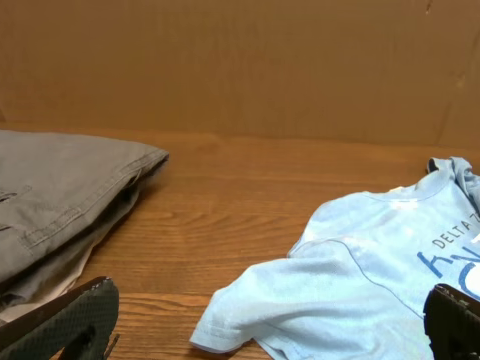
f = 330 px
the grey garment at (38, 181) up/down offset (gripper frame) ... down 63 mm
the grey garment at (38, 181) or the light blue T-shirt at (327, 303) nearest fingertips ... the light blue T-shirt
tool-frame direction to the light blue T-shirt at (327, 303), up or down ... down
